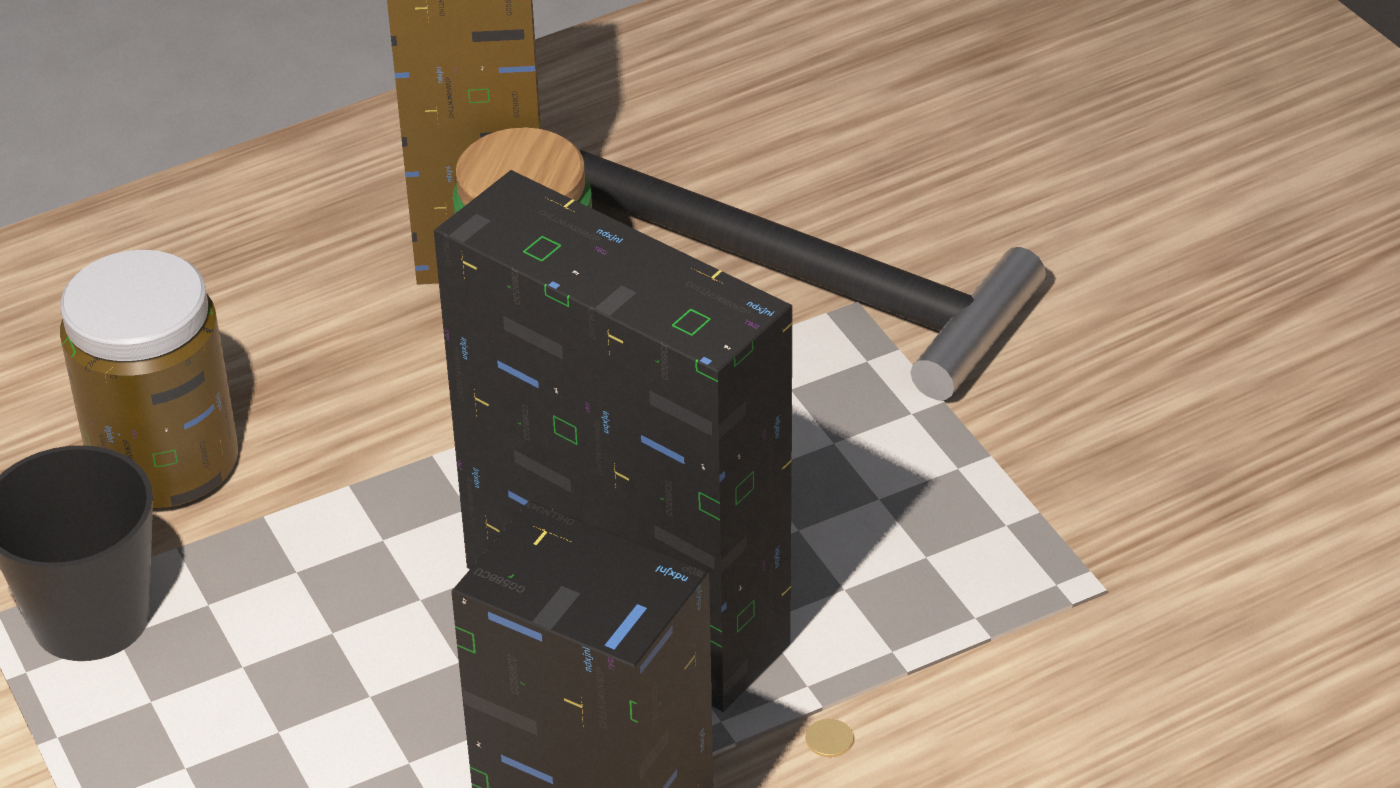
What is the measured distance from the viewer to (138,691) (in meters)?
1.495

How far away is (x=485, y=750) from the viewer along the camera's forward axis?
1.380 m

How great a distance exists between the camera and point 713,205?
5.666 ft

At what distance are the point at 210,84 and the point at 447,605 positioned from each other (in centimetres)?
171.1

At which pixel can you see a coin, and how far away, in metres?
[829, 737], 1.467 metres

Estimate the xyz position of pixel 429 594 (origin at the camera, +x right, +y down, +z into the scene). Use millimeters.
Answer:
(-138, 102, 1541)

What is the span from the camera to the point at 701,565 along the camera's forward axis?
1.418 m

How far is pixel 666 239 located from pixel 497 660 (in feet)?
1.552

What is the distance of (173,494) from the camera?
1.581 metres

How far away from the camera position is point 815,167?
5.894 feet

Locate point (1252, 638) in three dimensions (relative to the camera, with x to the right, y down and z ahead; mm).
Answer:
(277, 123, 1513)

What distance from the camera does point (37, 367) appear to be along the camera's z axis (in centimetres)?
167.7

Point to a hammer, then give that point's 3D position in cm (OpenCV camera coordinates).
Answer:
(840,270), at (7.9, -6.9, 168.9)

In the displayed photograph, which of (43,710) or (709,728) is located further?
(43,710)

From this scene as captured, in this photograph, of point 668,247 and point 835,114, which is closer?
point 668,247

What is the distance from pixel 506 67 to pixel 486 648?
41.2cm

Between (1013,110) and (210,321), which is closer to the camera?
(210,321)

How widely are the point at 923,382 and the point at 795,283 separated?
119mm

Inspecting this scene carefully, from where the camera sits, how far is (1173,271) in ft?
5.648
